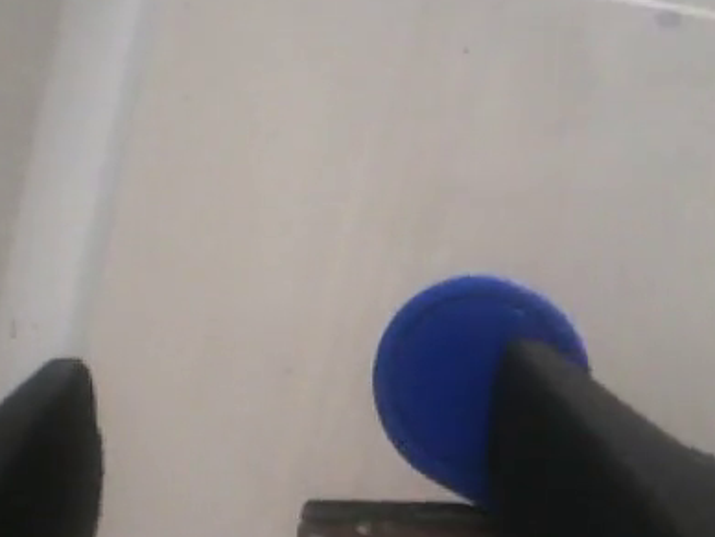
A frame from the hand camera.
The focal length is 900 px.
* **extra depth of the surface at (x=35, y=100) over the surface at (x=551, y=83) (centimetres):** 3
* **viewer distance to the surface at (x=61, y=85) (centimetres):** 24
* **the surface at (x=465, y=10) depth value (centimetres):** 21
